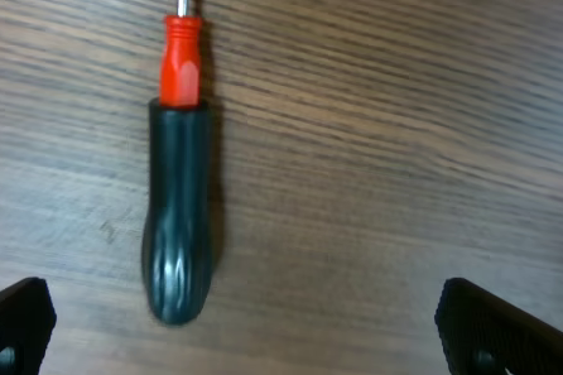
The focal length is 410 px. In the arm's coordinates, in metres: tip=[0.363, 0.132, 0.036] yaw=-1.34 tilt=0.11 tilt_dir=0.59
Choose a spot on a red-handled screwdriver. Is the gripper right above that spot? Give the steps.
Red-handled screwdriver: at (176, 253)
Spot straight below the gripper: (251, 203)
Gap right in the image ≈ -0.023 m
Gap up in the image ≈ -0.008 m
Image right, in the arm's axes = (cos(yaw), sin(yaw)) = (cos(-1.34), sin(-1.34)) = (0.229, -0.973)
Image up, in the arm's axes = (-sin(yaw), cos(yaw)) = (0.973, 0.229)
Move = gap right · image right + gap up · image up = -0.023 · (0.229, -0.973) + (-0.008) · (0.973, 0.229) = (-0.013, 0.021) m
Goal = tip + move = (0.363, 0.132) + (-0.013, 0.021) = (0.350, 0.153) m
Distance to move = √((-0.013)² + 0.021²) = 0.025 m
Lined up (within 0.02 m)? 0.025 ≥ 0.02, so no
